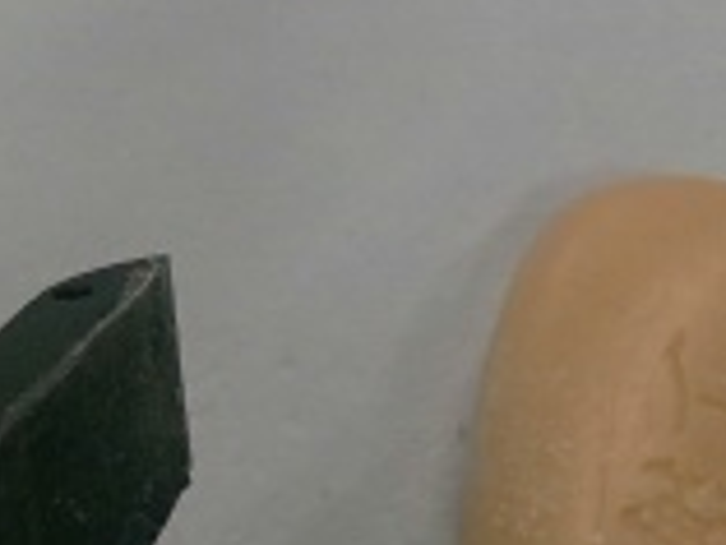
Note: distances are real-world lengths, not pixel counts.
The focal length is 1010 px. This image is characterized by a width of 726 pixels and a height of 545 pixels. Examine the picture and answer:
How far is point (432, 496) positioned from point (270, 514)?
0.025 m

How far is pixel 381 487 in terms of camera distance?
0.155m

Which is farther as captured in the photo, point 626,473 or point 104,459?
point 626,473

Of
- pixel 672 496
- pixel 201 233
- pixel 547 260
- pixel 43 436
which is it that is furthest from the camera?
pixel 201 233

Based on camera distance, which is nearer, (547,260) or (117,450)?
(117,450)

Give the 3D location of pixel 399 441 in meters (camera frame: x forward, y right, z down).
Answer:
(0.157, 0.006, 0.027)

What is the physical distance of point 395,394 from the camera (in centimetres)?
16.0

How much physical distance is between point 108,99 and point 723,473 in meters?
0.121

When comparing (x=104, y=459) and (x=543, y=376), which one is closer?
(x=104, y=459)

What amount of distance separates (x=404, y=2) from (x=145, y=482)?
4.61 inches

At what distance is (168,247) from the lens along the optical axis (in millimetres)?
173

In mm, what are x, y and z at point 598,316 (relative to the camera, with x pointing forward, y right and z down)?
(140, 34, 6)

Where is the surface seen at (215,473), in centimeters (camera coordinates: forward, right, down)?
(15.8, -2.2, 3.1)

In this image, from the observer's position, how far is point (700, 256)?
0.462 ft

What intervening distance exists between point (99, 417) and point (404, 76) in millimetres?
109

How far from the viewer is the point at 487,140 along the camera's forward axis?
17.6 cm

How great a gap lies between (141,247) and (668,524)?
0.318 ft

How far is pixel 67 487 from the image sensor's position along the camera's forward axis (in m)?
0.083

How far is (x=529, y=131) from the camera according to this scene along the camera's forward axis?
176mm

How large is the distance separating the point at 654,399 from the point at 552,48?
3.02 inches

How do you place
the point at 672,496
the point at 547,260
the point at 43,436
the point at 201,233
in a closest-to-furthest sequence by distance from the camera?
the point at 43,436
the point at 672,496
the point at 547,260
the point at 201,233

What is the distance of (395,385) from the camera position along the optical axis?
16.1 cm

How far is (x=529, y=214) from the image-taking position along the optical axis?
0.170m
